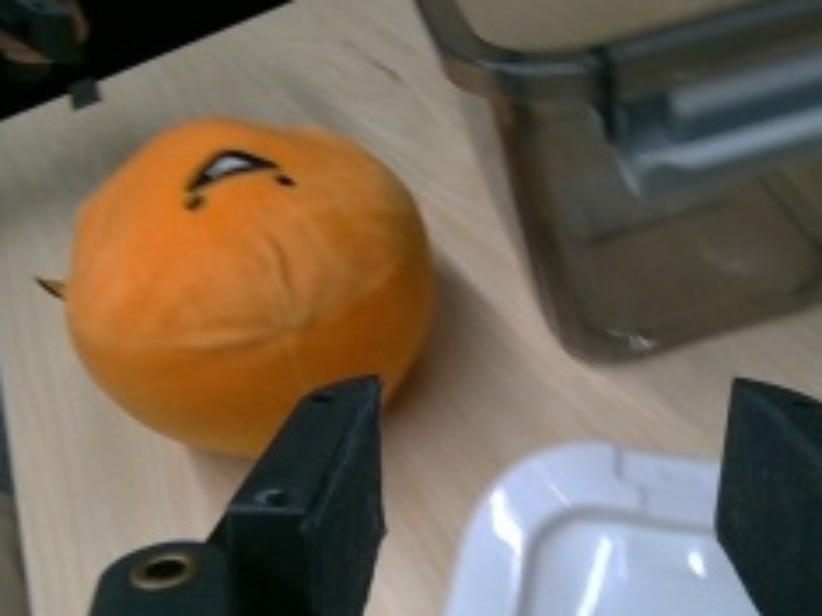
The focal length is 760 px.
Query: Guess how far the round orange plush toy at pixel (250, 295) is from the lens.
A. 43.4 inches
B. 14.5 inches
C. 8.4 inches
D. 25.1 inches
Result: C
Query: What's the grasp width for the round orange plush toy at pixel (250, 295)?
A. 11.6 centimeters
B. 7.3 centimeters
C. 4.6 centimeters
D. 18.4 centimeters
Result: A
